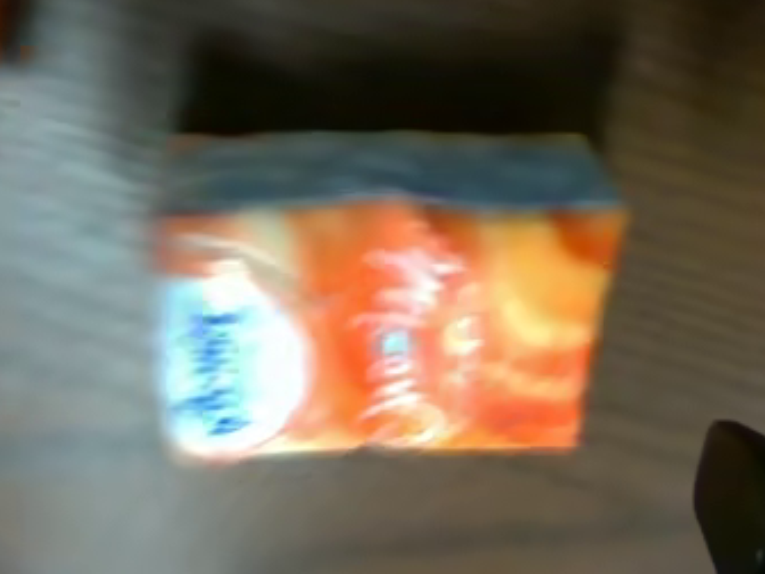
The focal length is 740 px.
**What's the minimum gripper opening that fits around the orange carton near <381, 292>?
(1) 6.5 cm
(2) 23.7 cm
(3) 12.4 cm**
(1) 6.5 cm

